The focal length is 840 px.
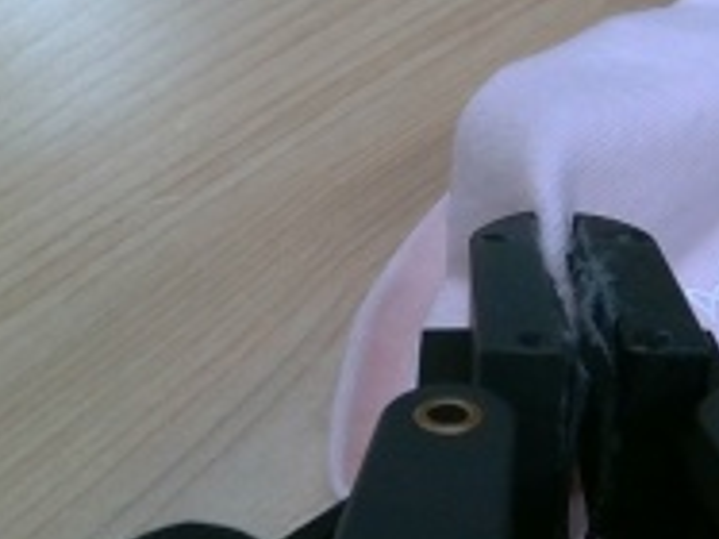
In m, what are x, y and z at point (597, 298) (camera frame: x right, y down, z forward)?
(0.026, 0.003, 0.087)

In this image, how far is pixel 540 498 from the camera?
80 millimetres

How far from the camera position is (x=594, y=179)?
0.113 metres

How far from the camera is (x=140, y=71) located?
18.9 cm

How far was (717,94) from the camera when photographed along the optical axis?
0.121 meters

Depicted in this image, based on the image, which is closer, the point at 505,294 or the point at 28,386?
the point at 505,294

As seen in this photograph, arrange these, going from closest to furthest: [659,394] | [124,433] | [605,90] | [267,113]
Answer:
[659,394], [605,90], [124,433], [267,113]

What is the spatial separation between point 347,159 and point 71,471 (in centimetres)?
7.7

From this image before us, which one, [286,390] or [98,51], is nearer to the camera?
[286,390]

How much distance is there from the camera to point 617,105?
11.5 centimetres

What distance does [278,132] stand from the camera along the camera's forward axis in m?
0.177

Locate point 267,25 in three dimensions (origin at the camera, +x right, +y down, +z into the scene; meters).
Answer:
(-0.020, -0.056, 0.195)

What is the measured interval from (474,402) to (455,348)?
0.014 m

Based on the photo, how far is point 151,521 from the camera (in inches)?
5.32

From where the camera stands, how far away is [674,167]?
11.8cm

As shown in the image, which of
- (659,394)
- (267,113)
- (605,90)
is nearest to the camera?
(659,394)

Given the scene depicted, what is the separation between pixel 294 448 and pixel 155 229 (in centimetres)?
5.3

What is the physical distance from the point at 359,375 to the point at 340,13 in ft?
0.311

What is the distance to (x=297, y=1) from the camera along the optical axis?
0.652 feet

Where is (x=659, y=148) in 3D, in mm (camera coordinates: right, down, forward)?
(43, -18, 116)

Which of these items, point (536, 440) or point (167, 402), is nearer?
point (536, 440)

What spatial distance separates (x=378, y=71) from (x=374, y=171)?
0.028m

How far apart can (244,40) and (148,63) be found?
21mm
